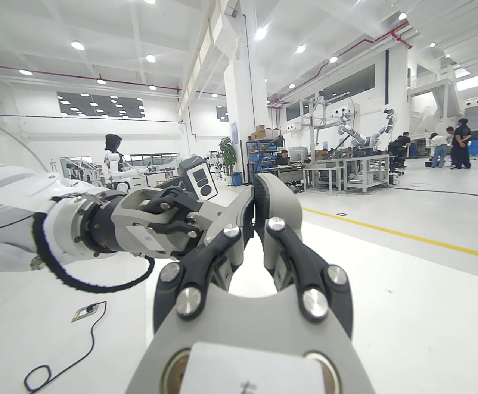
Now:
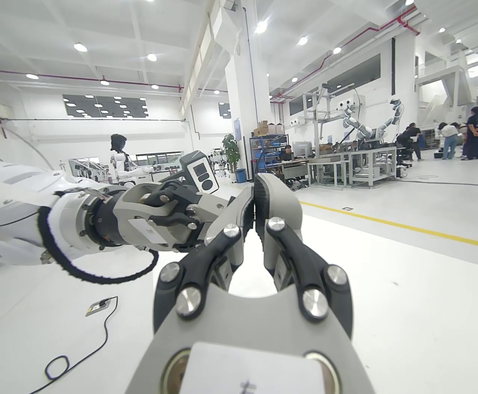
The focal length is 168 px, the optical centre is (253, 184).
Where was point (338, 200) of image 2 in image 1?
[333, 205]
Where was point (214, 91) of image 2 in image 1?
[212, 94]
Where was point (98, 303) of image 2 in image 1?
[85, 309]
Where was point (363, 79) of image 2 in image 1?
[358, 88]
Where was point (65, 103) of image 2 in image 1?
[60, 100]
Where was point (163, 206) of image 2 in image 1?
[163, 214]
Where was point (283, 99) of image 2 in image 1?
[280, 105]
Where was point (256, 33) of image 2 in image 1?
[255, 40]
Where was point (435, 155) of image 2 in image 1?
[426, 163]
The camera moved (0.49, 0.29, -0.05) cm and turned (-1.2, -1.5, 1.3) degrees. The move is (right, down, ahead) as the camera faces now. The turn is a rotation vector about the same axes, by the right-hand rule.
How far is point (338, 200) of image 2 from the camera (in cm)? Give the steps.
In image 1: (333, 205)
Lens distortion: small
Corrected for the turn = (333, 205) rotated by (1.2, 1.5, -1.3) degrees = (339, 200)
Parallax in x = 339 - 338 = 1 px, too small to triangulate
Depth ≈ 290.3 cm
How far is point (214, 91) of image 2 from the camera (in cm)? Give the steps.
In image 1: (212, 94)
Lens distortion: small
Corrected for the turn = (212, 94) rotated by (1.2, 1.5, -1.3) degrees = (214, 91)
Parallax in x = 214 - 214 = 0 px, too small to triangulate
Depth ≈ 700.4 cm
